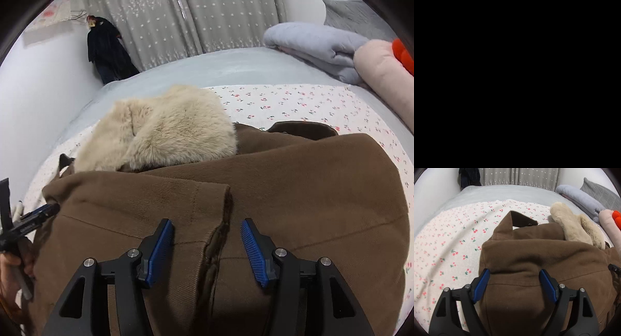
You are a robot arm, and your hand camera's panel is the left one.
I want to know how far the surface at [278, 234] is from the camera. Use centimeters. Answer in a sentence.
Measured from the camera, the surface at [278, 234] is 9.4 centimeters away.
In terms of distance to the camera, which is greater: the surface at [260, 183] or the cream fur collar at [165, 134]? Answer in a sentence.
Between the surface at [260, 183] and the cream fur collar at [165, 134], the greater distance from the camera belongs to the cream fur collar at [165, 134].
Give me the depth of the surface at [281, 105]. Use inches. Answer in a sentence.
The surface at [281, 105] sits 9.3 inches from the camera.
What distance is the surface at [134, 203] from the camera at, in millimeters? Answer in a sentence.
The depth of the surface at [134, 203] is 121 millimeters.
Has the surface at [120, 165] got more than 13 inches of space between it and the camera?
no
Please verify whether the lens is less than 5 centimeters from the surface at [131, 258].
no
